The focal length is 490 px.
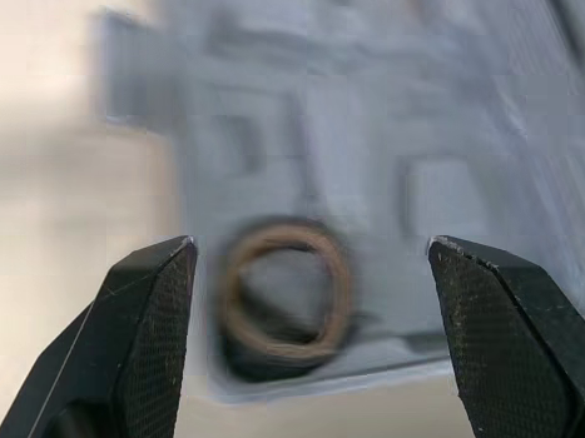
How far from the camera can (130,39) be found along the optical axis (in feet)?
0.491

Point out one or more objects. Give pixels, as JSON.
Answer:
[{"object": "ring", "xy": [286, 292]}]

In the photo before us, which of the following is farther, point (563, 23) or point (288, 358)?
point (563, 23)

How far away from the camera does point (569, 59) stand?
0.610 feet

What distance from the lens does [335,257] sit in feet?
0.489

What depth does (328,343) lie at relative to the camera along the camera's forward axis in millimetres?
137

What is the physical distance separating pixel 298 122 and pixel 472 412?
0.356 feet

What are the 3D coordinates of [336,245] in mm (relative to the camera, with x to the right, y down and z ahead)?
(13, 8, 151)

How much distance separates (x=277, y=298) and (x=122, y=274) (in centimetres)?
7.4

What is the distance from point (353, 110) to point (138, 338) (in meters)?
0.126

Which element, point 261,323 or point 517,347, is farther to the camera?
point 261,323

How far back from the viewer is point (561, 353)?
0.063 meters

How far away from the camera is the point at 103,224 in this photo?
149mm

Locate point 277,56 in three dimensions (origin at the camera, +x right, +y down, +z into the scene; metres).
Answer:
(-0.006, -0.058, 0.174)

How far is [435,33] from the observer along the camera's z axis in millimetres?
187

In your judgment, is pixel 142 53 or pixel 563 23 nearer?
pixel 142 53

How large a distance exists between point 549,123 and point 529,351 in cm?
12.7

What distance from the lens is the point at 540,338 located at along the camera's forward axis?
0.066m
